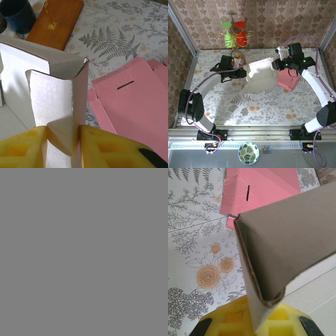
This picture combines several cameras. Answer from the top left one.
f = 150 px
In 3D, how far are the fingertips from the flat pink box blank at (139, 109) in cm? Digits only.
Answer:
26.8
